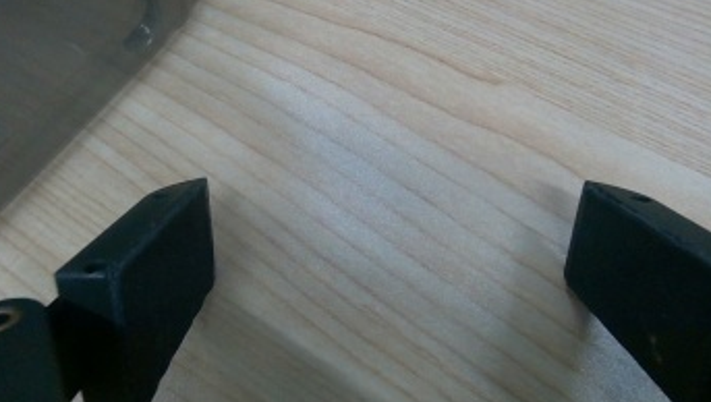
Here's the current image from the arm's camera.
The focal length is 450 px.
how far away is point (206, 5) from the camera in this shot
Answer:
13.8 cm.
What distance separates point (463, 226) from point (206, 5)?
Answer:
10.4 cm.
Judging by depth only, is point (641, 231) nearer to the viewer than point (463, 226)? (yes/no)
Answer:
Yes.
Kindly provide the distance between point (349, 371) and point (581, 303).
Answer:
5.2 cm.
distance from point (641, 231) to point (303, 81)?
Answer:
8.9 cm.
